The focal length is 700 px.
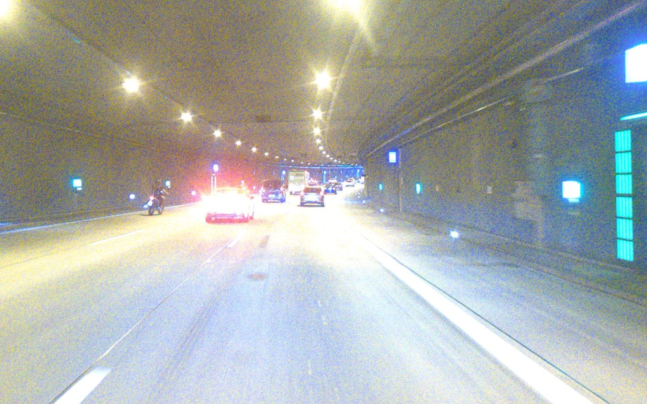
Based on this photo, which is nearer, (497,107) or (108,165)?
(497,107)

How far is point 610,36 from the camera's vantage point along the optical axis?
1255 cm

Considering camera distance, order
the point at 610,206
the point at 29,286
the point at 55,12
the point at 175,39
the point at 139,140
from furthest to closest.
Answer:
the point at 139,140 > the point at 175,39 > the point at 55,12 > the point at 610,206 > the point at 29,286

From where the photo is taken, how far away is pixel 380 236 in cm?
2173

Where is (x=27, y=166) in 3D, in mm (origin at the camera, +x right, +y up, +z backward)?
(-11472, 1314, -26686)

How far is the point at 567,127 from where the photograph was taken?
14.7 meters

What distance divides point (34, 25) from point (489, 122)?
1252 centimetres

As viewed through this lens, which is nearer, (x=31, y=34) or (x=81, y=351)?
(x=81, y=351)

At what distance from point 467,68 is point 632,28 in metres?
8.15

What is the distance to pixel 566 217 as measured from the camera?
1492 cm

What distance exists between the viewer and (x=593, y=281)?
37.3ft

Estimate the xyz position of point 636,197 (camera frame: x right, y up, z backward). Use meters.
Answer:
(5.27, 0.07, -11.94)

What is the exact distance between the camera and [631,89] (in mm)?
11901

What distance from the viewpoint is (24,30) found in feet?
52.2

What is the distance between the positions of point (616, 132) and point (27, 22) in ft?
39.5

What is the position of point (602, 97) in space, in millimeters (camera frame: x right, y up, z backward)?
(5146, 1832, -13021)

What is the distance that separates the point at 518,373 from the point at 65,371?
3787 mm

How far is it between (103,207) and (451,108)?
67.6 feet

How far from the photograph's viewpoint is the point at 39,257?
553 inches

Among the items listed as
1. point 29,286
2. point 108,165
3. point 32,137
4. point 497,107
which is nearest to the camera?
point 29,286

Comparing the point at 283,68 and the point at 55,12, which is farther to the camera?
the point at 283,68

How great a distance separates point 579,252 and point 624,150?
2.81m

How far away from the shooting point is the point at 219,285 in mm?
10550
